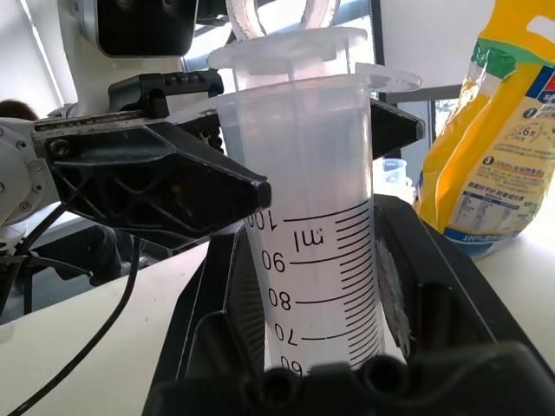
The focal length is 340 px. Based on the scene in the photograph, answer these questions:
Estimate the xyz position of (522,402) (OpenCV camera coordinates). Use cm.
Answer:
(3.5, 2.7, 4.8)

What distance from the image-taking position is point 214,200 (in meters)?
0.07

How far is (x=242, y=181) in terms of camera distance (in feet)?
0.23

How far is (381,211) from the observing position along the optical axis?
8.3cm

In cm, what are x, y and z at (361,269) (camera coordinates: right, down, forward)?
(2.1, 1.5, 8.3)

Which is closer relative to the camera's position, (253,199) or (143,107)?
(253,199)

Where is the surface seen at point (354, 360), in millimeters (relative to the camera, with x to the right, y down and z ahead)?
(21, 40, 89)

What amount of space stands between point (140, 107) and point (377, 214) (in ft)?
0.33

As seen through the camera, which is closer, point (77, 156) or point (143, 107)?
point (77, 156)

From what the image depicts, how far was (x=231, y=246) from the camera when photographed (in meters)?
0.08

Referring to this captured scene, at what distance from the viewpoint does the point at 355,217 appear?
0.08 metres

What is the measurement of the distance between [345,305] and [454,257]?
0.03 metres

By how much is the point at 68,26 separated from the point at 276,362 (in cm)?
14.2

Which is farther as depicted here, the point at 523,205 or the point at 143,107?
the point at 523,205

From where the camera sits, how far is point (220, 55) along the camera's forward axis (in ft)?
0.24

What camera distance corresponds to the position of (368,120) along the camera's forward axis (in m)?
0.08

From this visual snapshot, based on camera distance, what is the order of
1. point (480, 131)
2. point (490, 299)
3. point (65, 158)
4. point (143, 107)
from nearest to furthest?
point (490, 299), point (65, 158), point (143, 107), point (480, 131)

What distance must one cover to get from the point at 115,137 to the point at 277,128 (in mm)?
38

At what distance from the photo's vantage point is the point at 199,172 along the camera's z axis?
73 millimetres

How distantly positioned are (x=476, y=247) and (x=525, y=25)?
0.23 m

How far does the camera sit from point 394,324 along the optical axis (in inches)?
3.04

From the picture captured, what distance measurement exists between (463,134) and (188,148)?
12.79 inches

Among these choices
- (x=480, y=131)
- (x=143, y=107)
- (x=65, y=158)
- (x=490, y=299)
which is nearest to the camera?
(x=490, y=299)
